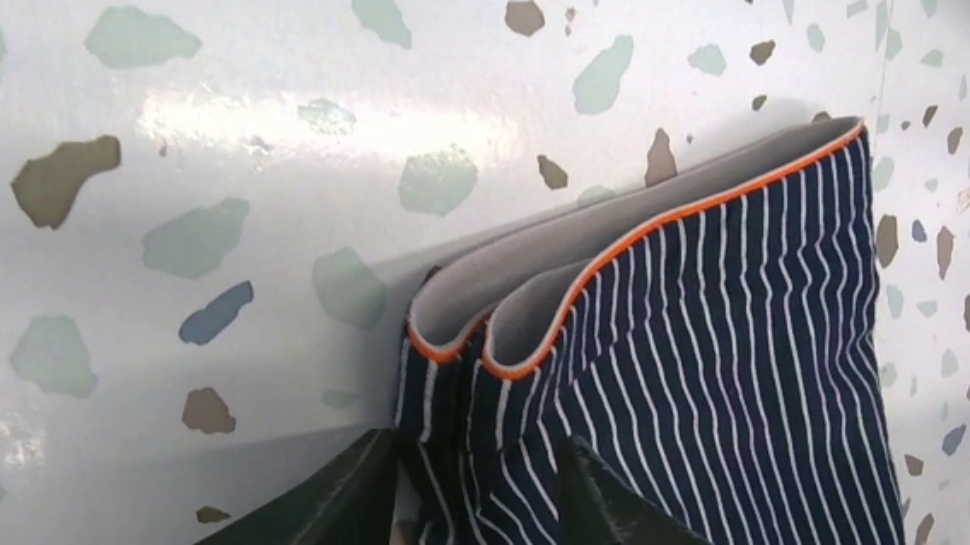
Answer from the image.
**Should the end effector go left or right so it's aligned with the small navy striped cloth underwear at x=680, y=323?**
Right

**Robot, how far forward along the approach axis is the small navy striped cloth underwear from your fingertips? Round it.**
4 cm

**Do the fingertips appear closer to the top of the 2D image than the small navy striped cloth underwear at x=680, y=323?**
No

